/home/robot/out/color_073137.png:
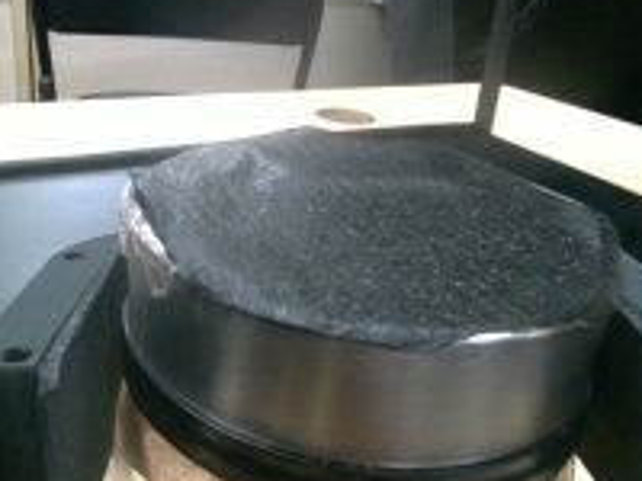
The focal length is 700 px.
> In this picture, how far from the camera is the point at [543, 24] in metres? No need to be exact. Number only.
1.56
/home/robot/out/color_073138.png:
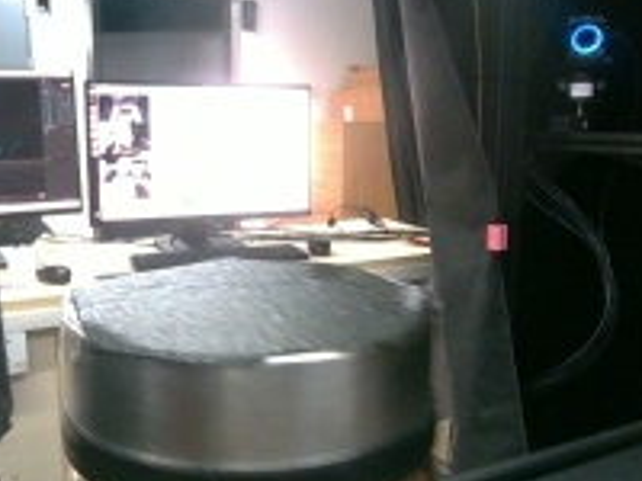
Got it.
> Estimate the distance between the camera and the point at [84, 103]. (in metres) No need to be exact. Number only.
1.62
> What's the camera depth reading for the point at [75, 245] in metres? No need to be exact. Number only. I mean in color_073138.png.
1.80
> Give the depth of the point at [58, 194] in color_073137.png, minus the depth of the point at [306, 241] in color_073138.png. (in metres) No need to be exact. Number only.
-1.57
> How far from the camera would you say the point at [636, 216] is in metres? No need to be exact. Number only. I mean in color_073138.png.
1.39
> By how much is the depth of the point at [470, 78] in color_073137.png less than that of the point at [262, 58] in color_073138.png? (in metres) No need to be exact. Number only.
2.57
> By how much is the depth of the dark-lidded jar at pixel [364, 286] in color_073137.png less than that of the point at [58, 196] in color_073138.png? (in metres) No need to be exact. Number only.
1.61
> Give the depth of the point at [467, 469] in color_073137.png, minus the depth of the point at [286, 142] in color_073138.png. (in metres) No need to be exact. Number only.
-1.84
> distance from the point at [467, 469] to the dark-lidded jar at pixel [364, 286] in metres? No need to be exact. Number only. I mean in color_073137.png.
0.02
